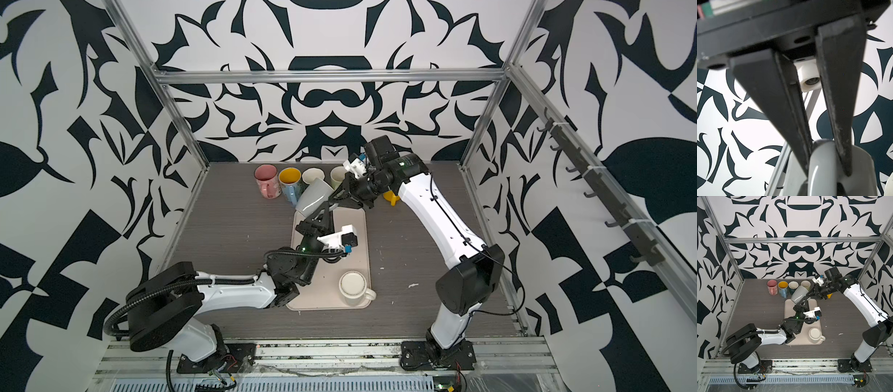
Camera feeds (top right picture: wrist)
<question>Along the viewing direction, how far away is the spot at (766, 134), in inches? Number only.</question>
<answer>24.7</answer>
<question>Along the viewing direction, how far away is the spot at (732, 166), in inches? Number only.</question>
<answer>26.4</answer>
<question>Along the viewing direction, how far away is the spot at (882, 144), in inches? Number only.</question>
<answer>20.2</answer>
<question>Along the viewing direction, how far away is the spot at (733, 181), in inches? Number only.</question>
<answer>26.4</answer>
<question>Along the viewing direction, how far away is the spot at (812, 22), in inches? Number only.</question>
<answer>2.4</answer>
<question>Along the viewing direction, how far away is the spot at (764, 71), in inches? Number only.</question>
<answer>2.9</answer>
